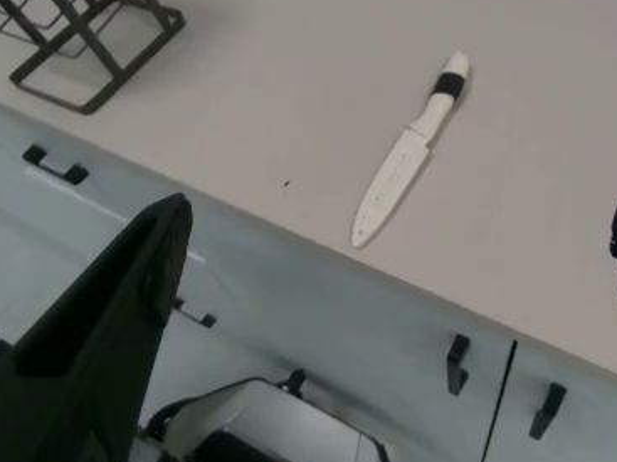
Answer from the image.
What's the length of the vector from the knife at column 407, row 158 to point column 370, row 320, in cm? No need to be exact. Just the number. 17
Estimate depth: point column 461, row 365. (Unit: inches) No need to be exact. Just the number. 19
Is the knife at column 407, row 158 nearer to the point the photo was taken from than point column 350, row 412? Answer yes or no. Yes
